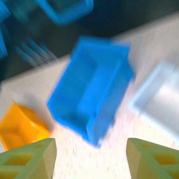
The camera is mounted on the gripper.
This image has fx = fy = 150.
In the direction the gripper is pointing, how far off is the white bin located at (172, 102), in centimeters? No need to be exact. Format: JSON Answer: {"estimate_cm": 22}
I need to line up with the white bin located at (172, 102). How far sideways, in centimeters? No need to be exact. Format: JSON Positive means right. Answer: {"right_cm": 19}
